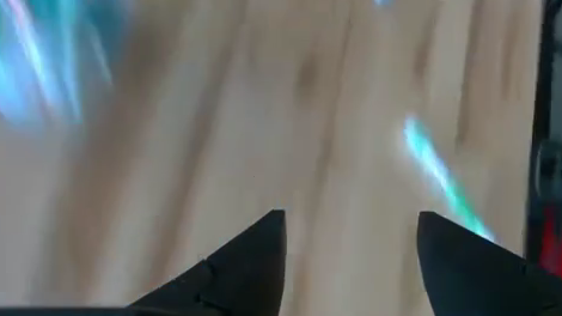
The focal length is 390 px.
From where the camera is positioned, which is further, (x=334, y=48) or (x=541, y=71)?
(x=541, y=71)

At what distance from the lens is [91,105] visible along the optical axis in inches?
11.50

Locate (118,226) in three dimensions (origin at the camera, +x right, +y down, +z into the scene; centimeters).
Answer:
(-11.3, 4.8, 28.0)

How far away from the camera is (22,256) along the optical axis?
26.2cm

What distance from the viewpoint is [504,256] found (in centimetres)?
7.2

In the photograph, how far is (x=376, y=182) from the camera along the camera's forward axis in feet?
1.101

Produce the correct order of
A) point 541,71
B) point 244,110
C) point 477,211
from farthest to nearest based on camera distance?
point 541,71 → point 477,211 → point 244,110

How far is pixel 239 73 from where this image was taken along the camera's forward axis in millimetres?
325

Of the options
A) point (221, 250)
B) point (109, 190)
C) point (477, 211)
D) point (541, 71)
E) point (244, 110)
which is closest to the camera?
point (221, 250)

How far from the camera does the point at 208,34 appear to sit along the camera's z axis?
1.066 ft

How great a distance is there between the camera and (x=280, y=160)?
12.55 inches

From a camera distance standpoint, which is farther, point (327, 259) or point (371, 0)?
point (371, 0)

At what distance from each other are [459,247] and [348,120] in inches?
10.59

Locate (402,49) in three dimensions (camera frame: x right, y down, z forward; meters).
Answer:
(0.118, -0.105, 0.369)

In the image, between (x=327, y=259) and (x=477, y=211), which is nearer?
(x=327, y=259)

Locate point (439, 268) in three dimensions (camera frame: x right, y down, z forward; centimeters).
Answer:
(3.6, 2.5, 8.5)

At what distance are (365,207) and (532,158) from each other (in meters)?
0.203

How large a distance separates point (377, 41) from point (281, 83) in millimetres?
107

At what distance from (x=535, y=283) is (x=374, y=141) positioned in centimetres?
28.7

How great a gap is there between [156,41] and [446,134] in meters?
0.271

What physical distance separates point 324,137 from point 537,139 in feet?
0.798

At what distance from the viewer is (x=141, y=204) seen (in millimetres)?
287

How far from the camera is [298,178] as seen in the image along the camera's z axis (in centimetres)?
32.0
